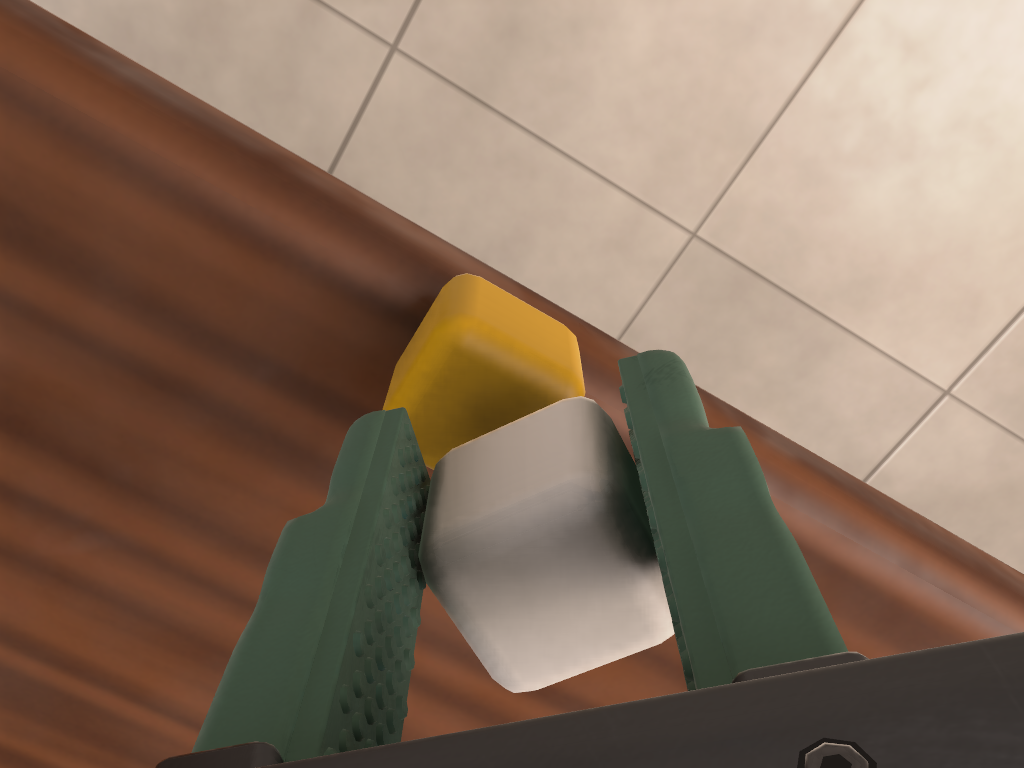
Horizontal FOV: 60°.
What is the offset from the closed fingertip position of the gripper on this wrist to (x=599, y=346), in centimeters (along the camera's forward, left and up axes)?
(6.0, -1.9, 1.7)

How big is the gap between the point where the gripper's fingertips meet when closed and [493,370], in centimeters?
1.6

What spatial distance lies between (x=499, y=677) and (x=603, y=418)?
4.3 centimetres

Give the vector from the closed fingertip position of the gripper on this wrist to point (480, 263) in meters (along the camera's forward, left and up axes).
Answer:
(0.061, 0.010, 0.037)

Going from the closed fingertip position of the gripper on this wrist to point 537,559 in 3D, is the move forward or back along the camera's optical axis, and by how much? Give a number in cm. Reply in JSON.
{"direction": "back", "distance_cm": 2.9}

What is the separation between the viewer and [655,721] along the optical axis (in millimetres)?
62

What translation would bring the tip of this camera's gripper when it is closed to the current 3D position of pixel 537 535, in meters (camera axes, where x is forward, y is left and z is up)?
(-0.030, -0.002, -0.013)

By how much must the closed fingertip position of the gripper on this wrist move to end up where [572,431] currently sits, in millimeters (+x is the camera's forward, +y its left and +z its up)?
(-18, -7, 1)

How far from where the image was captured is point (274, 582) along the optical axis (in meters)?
0.111

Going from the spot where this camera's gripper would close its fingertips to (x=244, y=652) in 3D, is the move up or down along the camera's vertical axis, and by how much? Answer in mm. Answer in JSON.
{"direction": "down", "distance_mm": 22}

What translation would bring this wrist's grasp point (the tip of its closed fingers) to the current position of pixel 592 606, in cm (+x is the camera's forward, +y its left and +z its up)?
(-2.5, -1.0, -2.4)

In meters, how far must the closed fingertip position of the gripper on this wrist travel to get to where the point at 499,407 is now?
0.016

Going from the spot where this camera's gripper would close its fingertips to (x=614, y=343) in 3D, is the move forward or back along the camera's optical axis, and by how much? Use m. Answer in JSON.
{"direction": "forward", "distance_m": 0.068}

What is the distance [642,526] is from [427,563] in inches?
1.24

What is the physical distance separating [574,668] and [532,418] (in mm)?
39

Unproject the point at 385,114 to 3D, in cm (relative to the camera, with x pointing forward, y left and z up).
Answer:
(93.2, 13.4, 28.5)

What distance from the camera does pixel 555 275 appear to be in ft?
3.312

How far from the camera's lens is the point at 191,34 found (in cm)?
89.9

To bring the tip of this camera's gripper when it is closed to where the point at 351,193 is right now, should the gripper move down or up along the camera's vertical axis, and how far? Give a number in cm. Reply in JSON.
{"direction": "up", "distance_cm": 5.2}

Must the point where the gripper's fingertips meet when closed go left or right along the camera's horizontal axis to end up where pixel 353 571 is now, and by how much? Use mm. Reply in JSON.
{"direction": "left", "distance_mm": 22}
